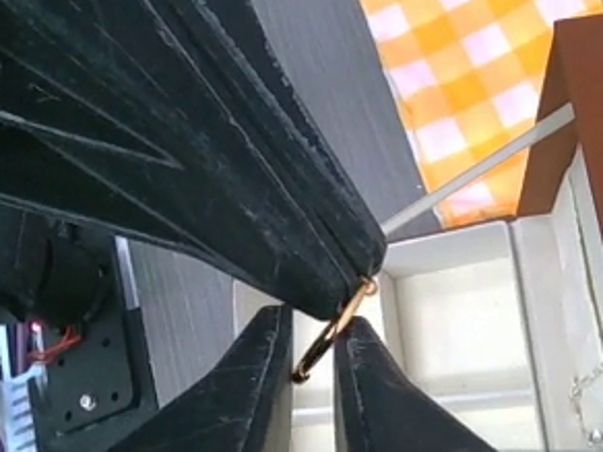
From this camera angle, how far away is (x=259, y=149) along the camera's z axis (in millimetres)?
129

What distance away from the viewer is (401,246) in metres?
0.455

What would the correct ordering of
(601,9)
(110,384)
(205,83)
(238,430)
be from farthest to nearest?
(110,384) → (601,9) → (205,83) → (238,430)

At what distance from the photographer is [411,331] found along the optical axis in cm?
48.1

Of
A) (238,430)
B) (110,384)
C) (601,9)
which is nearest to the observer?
(238,430)

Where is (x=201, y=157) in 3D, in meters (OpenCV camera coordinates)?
(-0.015, -0.010, 0.124)

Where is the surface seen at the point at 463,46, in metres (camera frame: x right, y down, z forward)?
(0.107, -0.118, 0.530)

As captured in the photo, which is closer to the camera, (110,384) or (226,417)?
(226,417)

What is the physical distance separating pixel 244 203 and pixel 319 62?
466mm

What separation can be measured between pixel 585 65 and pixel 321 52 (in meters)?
0.338

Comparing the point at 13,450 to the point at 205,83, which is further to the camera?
the point at 13,450

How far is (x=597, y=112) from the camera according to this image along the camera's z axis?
254 mm

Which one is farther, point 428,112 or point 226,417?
point 428,112

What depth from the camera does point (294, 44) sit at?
0.596 metres

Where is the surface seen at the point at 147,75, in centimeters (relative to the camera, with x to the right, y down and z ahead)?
(-2.2, -2.2, 11.6)

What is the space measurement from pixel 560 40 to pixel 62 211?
0.602ft

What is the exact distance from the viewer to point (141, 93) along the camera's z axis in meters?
0.116

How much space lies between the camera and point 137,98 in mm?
116

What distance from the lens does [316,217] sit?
13.5cm

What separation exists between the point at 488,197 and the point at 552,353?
128 mm

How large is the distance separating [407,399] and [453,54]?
461 millimetres

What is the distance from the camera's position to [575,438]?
0.372 m

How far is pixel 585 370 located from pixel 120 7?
1.000 feet
